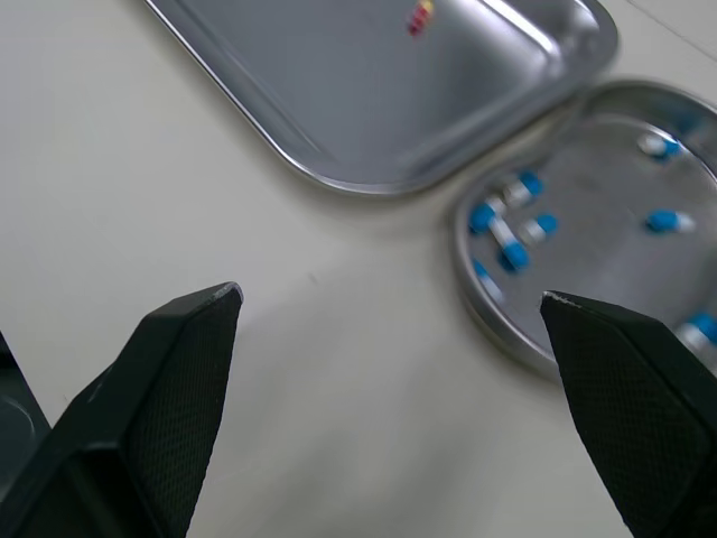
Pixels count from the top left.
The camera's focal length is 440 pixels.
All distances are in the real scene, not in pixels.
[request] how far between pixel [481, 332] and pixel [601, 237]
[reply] Around 8.0 centimetres.
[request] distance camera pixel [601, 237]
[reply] Around 19.5 centimetres.
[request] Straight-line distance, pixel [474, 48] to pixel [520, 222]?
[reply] Around 11.8 centimetres.
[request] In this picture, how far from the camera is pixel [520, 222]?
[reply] Around 19.0 centimetres.
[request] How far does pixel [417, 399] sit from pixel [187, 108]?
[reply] Around 16.3 centimetres.
